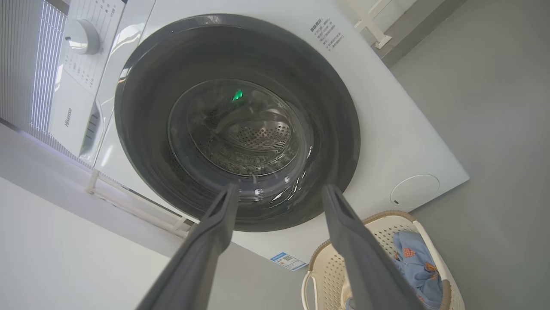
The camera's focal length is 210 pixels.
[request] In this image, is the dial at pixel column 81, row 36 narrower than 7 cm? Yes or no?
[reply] Yes
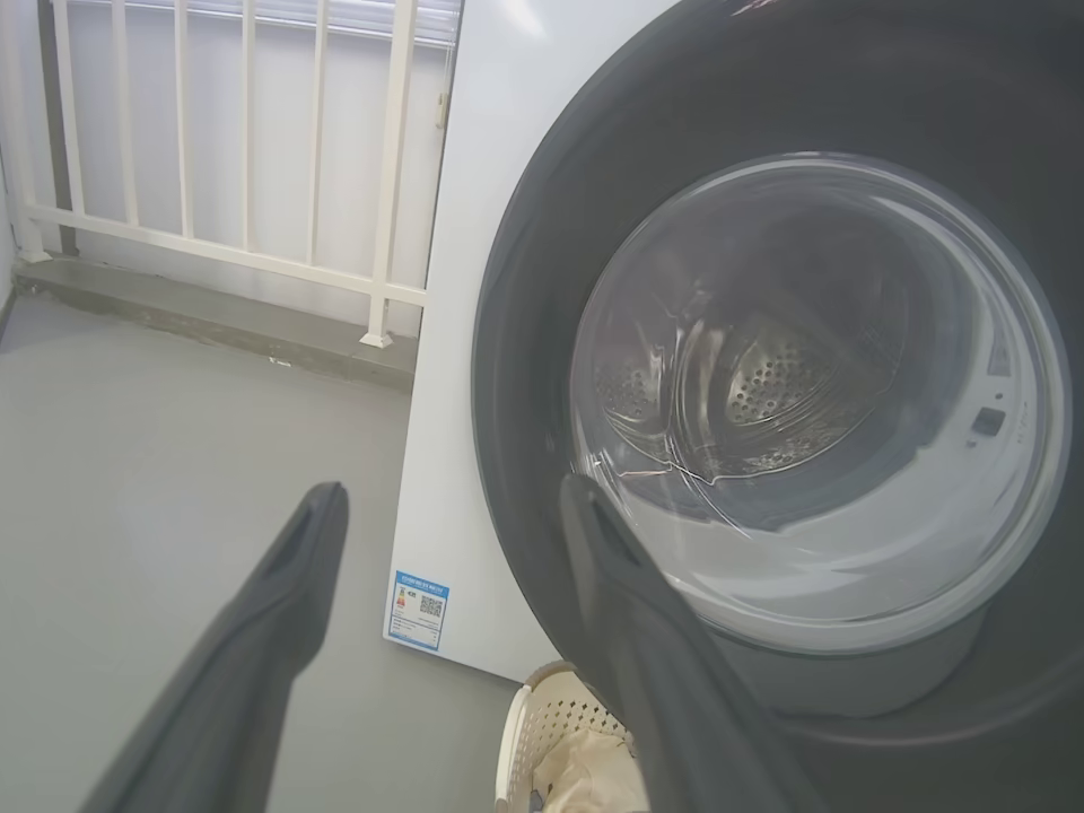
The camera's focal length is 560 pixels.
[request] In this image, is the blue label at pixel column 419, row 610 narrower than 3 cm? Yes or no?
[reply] No
